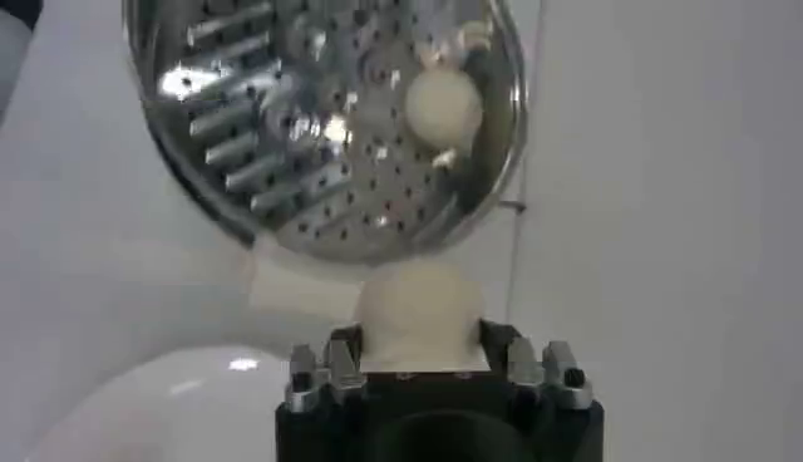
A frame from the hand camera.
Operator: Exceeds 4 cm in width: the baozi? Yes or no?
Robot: Yes
